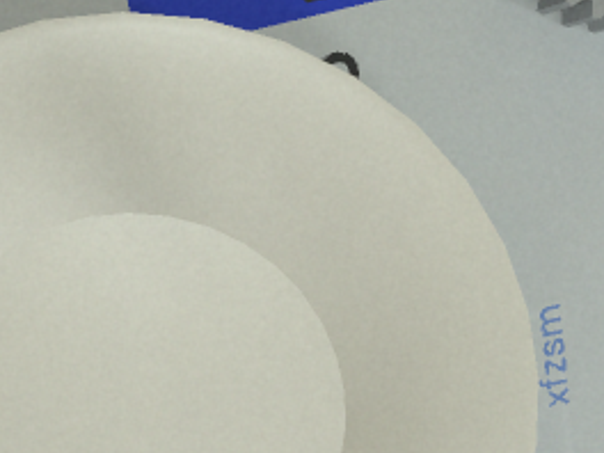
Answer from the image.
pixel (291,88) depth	151 mm
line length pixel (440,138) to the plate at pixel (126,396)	86 mm
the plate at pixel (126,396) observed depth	163 mm
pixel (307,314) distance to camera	168 mm
